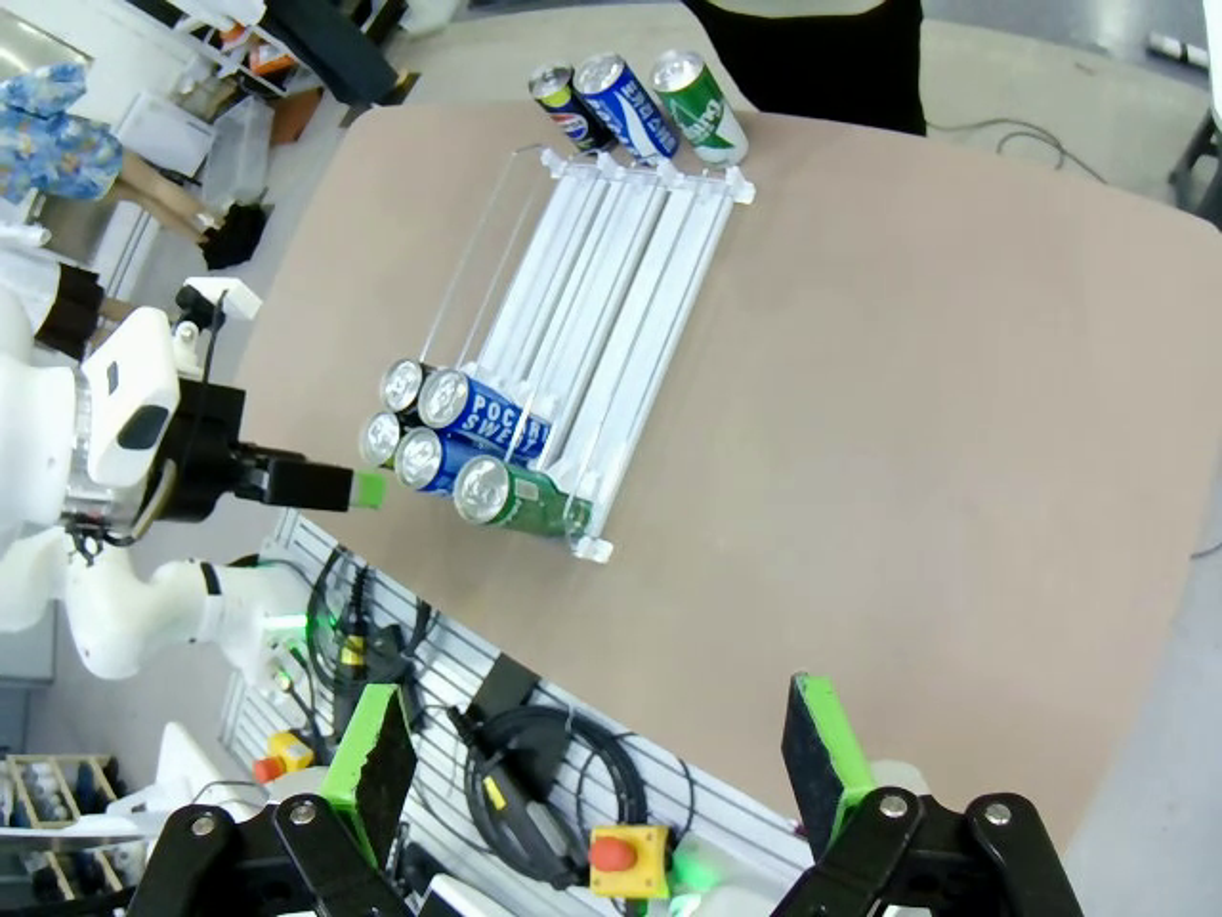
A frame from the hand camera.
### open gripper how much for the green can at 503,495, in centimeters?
4.7cm

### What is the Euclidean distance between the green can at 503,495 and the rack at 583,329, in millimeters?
230mm

